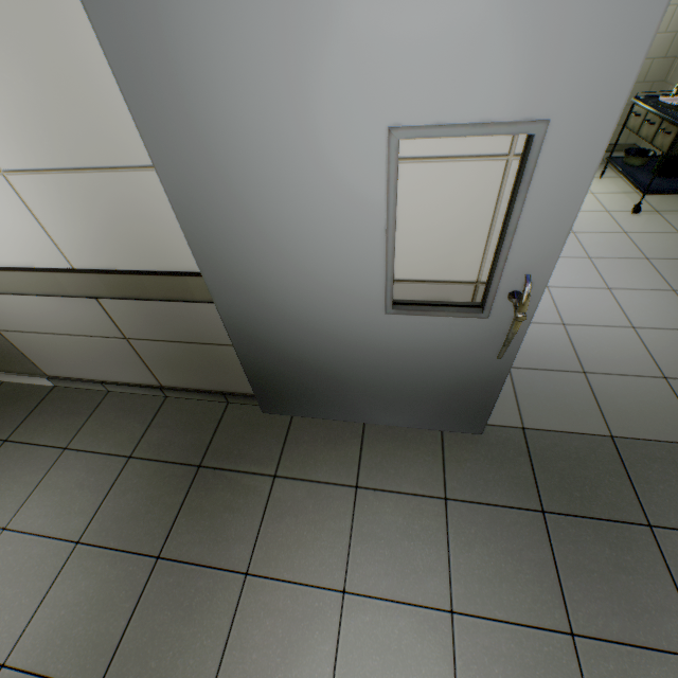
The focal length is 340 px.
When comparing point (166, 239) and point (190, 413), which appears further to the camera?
point (190, 413)

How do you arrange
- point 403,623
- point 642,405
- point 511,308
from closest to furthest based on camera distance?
point 511,308 < point 403,623 < point 642,405

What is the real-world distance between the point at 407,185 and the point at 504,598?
186 cm

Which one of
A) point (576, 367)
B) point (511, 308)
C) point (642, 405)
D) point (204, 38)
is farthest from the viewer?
point (576, 367)

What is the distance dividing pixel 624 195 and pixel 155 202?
5.25m

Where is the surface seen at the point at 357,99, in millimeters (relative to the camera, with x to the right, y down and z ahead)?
(54, -695, 982)

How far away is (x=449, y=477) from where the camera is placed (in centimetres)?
197

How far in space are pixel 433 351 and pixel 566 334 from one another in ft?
5.46

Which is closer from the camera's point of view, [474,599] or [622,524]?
[474,599]

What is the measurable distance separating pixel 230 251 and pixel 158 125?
1.58ft

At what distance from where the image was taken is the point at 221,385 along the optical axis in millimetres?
2352

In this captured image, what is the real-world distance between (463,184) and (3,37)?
1.56 meters

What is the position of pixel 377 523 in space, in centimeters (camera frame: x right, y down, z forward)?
(21, 100, 183)

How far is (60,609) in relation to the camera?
168cm

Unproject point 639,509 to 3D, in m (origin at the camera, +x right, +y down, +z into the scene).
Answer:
(1.58, 0.89, 1.78)

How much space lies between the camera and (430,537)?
1768 millimetres

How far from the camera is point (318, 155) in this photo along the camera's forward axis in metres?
1.11

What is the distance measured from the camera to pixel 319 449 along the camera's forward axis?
2160 mm

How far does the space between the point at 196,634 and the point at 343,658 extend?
0.69 m

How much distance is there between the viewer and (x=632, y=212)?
383cm

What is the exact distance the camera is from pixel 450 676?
1.41 m

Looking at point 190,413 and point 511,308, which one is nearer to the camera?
point 511,308

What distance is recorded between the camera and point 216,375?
7.47ft
